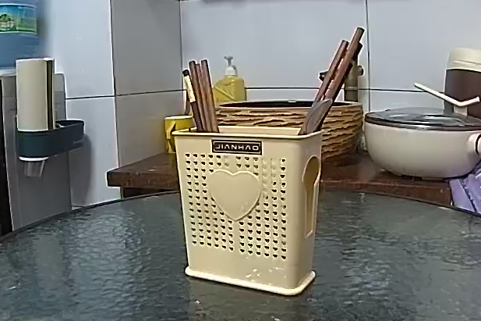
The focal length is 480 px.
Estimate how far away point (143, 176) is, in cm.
113.7
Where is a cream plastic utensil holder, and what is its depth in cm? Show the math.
Location: (247, 180)
Opposite edges: (244, 286), (248, 127)
Size in pixels = sqrt((248 - 244)^2 + (286 - 127)^2) = 159 px
Real size: about 16.0 cm
Depth = focal length * real size / size in pixels = 480 * 16.0 / 159 = 48.3 cm
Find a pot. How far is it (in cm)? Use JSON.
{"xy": [407, 141], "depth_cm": 88.9}
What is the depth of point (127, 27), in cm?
121.2
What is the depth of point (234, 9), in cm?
140.9
